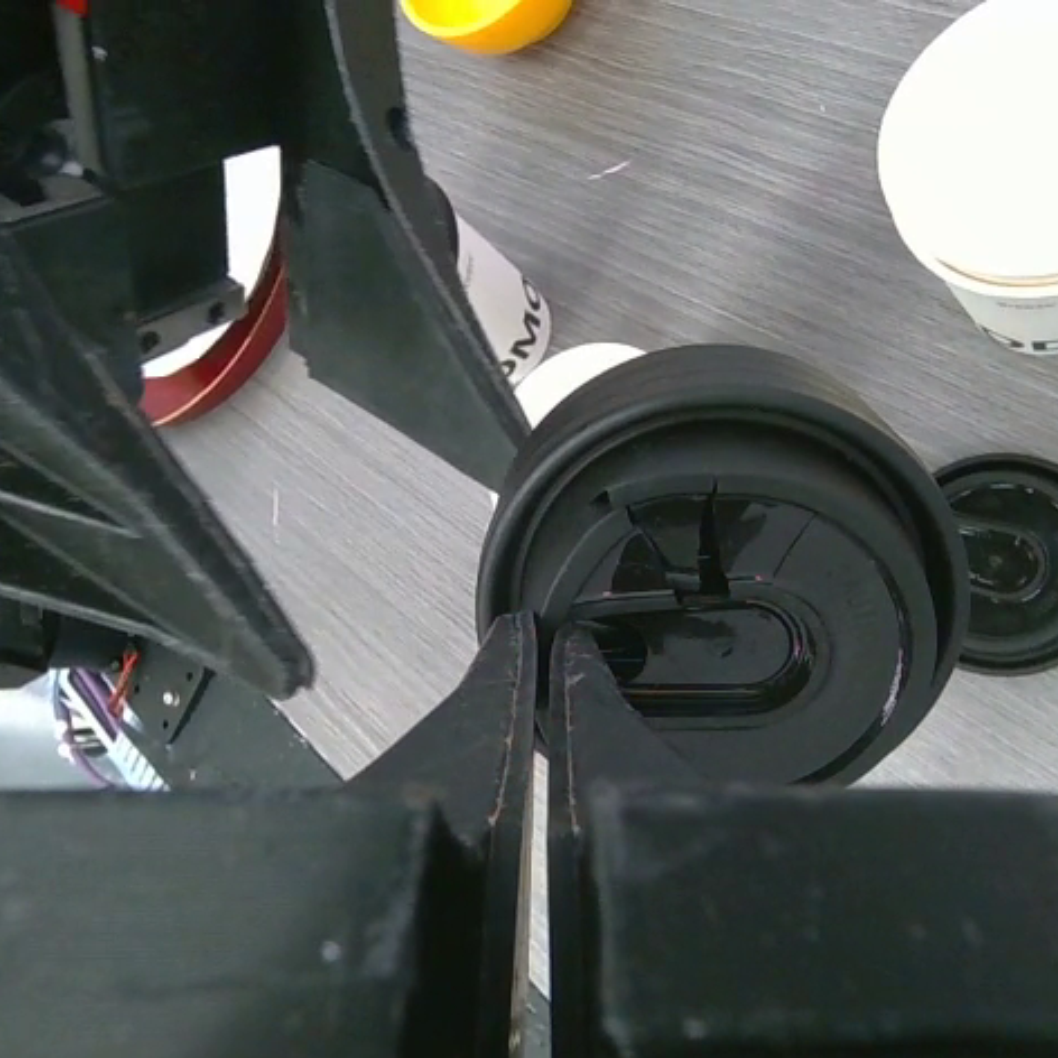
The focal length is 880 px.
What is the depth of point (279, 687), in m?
0.150
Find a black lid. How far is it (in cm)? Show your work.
Pixel: (1047, 565)
Edges: (1024, 457), (1051, 666)
Apparent size = √((1051 − 1024)² + (666 − 457)²) = 211 px
Actual size ≈ 8.2 cm
Distance = focal length × actual size ÷ apparent size = 880 × 8.2 ÷ 211 = 34.2 cm
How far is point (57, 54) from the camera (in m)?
0.156
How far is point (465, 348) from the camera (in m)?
0.190
